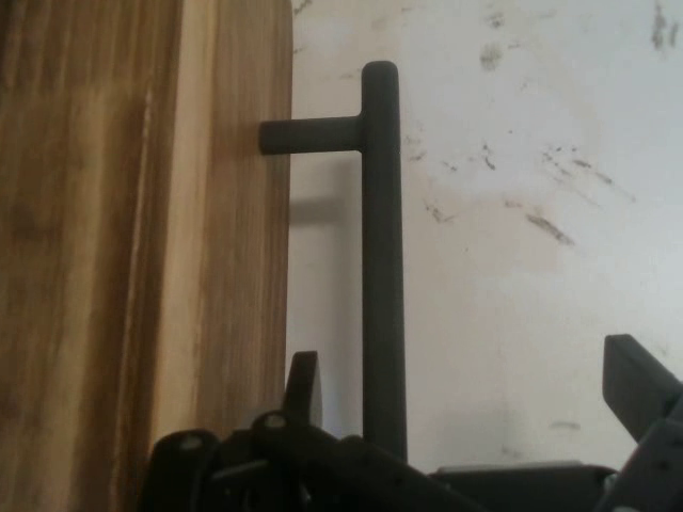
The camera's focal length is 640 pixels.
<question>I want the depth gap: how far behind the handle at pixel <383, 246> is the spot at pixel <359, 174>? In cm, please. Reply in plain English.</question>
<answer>6.3 centimetres more distance.</answer>
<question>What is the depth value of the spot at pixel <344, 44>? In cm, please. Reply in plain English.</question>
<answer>Depth: 33.3 centimetres.</answer>
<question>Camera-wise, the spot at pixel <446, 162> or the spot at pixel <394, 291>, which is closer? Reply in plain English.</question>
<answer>It looks like the spot at pixel <394, 291> is nearer.</answer>
